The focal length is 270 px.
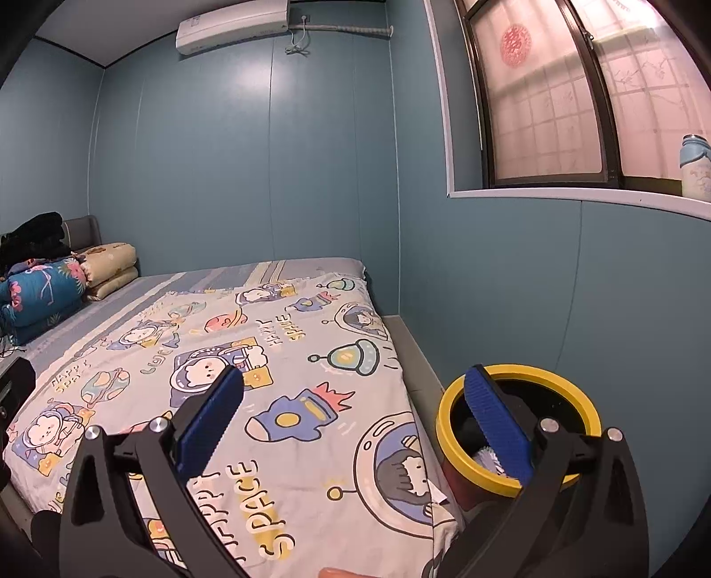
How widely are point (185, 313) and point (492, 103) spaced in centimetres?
151.0

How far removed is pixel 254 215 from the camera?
1.73 metres

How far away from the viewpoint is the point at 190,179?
5.228 ft

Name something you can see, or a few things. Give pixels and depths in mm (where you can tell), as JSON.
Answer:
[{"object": "bottle", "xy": [696, 169]}, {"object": "window", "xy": [555, 98]}, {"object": "yellow-rimmed trash bin", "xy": [525, 382], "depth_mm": 404}]

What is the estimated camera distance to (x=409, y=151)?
1.42 m

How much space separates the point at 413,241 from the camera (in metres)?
1.55

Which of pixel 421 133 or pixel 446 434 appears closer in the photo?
pixel 446 434

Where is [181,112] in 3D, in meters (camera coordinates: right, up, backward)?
(-1.307, 1.329, -1.421)

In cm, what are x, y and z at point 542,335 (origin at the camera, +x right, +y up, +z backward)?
(44.6, -11.1, -52.8)

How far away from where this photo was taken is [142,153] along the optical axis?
1459 mm

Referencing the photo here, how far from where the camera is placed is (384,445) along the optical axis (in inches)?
14.49

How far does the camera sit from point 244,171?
163.1 centimetres

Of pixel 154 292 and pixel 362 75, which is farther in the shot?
pixel 362 75

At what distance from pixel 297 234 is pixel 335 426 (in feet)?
5.06

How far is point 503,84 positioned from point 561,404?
106.4 centimetres

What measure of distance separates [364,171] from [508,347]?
145.2cm

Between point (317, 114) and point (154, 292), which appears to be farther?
point (317, 114)

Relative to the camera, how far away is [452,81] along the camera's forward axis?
0.86 metres
